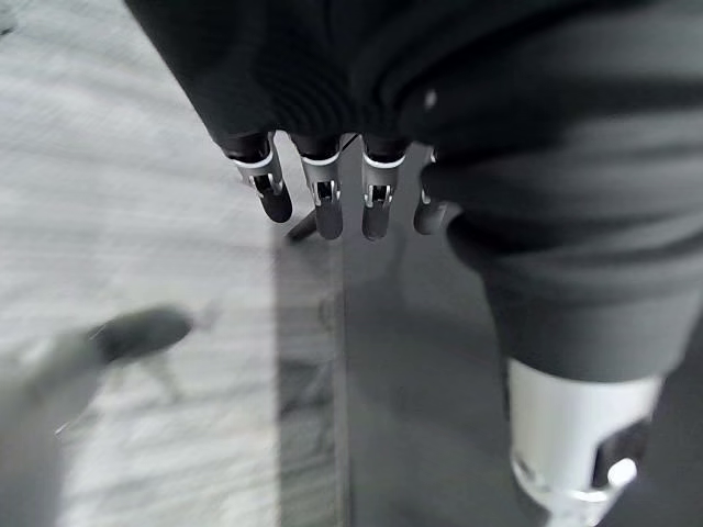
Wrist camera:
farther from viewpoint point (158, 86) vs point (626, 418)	Point (158, 86)
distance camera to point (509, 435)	0.243 m
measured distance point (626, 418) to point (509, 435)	0.200 m
